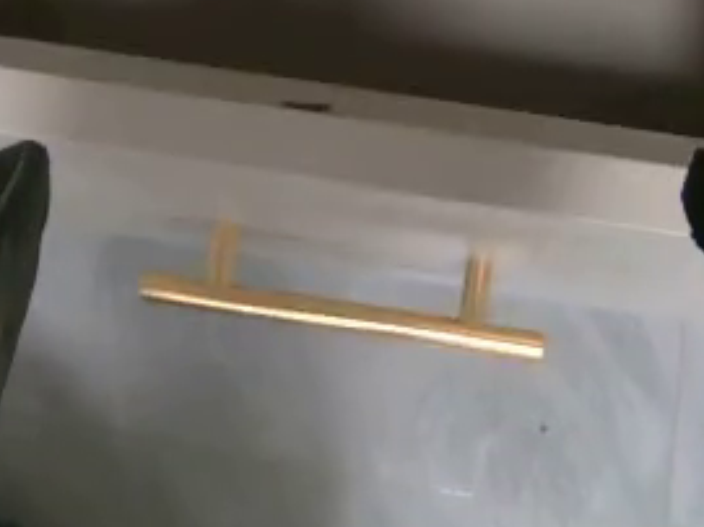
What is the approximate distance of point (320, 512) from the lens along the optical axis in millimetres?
762

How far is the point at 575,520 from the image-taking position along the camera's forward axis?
76.7cm

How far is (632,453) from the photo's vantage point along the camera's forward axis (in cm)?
76.7

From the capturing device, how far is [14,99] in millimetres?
245

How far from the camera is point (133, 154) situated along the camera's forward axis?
0.249 metres

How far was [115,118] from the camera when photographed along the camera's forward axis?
0.245 meters

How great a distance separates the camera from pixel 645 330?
0.761 m

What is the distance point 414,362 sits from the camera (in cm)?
77.0
